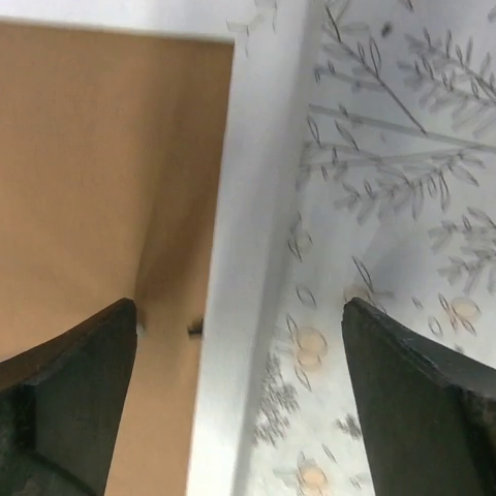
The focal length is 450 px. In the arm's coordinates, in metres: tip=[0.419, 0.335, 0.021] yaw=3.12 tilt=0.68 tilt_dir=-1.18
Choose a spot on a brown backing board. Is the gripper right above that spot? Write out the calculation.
Brown backing board: pixel (10, 145)
Where the gripper would land: (251, 294)
Offset right in the image ≈ -0.085 m
Offset up in the image ≈ 0.054 m
Image right, in the arm's axes = (cos(yaw), sin(yaw)) = (cos(3.12), sin(3.12)) = (-1.000, 0.022)
Image up, in the arm's axes = (-sin(yaw), cos(yaw)) = (-0.022, -1.000)
Move = offset right · image right + offset up · image up = -0.085 · (-1.000, 0.022) + 0.054 · (-0.022, -1.000) = (0.084, -0.056) m
New position = tip + move = (0.419, 0.335) + (0.084, -0.056) = (0.503, 0.279) m
Length of the move = √(0.084² + (-0.056)²) = 0.101 m
Lined up (within 0.02 m)? 0.101 ≥ 0.02, so no
